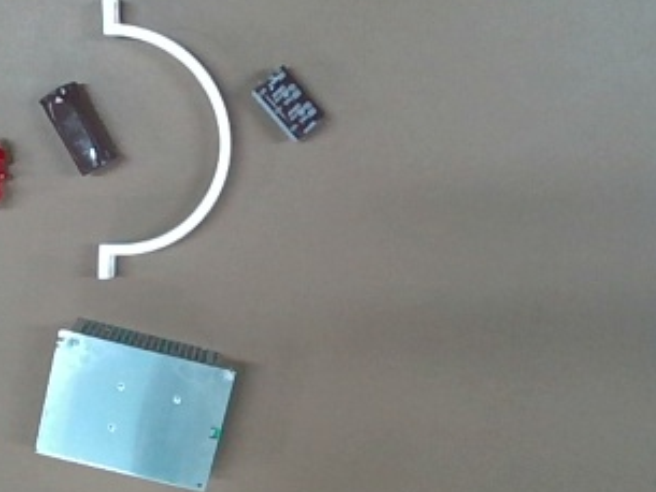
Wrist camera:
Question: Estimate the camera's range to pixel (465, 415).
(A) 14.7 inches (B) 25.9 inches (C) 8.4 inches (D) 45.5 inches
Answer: (B) 25.9 inches

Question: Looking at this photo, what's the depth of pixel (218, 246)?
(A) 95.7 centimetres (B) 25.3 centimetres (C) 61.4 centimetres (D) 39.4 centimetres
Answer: (C) 61.4 centimetres

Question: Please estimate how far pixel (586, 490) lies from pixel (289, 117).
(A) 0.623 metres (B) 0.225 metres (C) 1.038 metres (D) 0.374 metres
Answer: (D) 0.374 metres

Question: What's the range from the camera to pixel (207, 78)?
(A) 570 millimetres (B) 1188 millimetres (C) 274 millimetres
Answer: (A) 570 millimetres

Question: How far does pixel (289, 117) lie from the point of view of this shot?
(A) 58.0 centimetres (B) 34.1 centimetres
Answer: (A) 58.0 centimetres

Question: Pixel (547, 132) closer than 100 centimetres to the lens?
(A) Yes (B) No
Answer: (A) Yes

